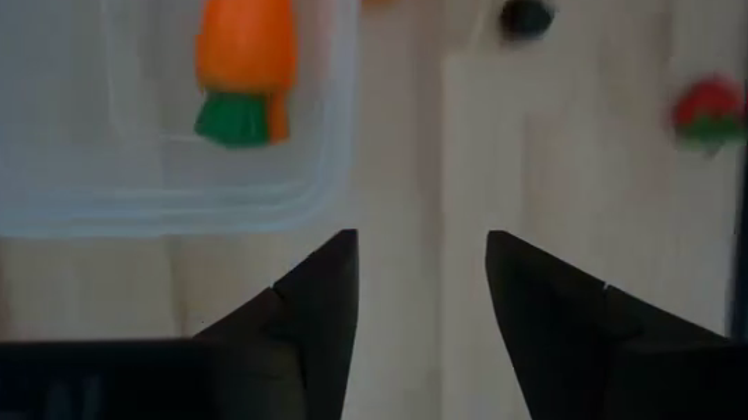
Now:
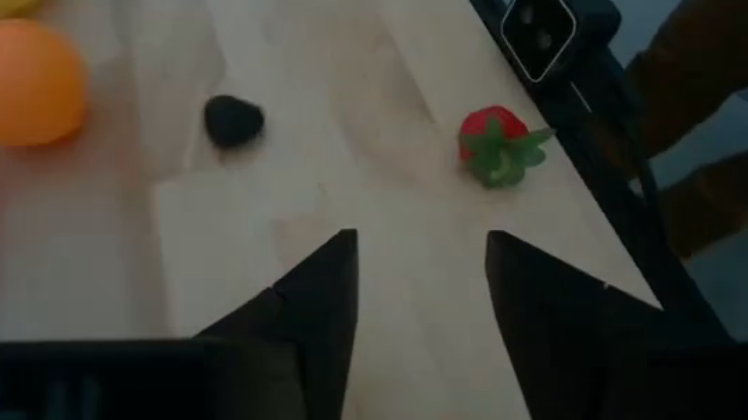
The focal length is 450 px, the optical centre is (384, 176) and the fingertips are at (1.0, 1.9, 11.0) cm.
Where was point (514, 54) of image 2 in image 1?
out of view
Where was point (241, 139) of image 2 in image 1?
[527, 30]
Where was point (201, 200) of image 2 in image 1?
[482, 79]
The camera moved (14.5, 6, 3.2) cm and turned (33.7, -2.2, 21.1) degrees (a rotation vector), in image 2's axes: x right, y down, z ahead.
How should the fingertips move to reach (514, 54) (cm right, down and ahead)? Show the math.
Match in image 1: out of view, so can't triangulate
Depth by eye ≈ 23.9 cm
Right of the camera = (x - centre x) × depth / focal length = (514 - 384) × 23.9 / 450 = 6.9 cm
Down from the camera = (y - centre y) × depth / focal length = (54 - 176) × 23.9 / 450 = -6.5 cm
Offset = (right, down, depth) - fingertips = (6.9, -6.5, 23.9) - (1.0, 1.9, 11.0) = (5.9, -8.4, 12.9) cm
Is that point where the fingertips would close? no
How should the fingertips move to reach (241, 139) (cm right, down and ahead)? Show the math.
Match in image 1: (527, 30)
Lens distortion: small
With the camera's turn undone = (527, 30) rotated by (-33.7, 2.2, -21.1) degrees = (528, 252)
Shift in x = 528 - 241 = 287 px
Pixels from centre = 528 - 384 = 144 px
Depth = (focal length × move right - pixels from centre × move ahead) / shift = (450 × 14.5 - 144 × 3.2) / 287 = (6525 - 460.8) / 287 = 6064.2 / 287 = 21.1 cm
Right of the camera = (x - centre x) × depth / focal length = (241 - 384) × 21.1 / 450 = -6.7 cm
Down from the camera = (y - centre y) × depth / focal length = (139 - 176) × 21.1 / 450 = -1.7 cm
Offset = (right, down, depth) - fingertips = (-6.7, -1.7, 21.1) - (1.0, 1.9, 11.0) = (-7.7, -3.6, 10.1) cm
Is that point where the fingertips would close? no
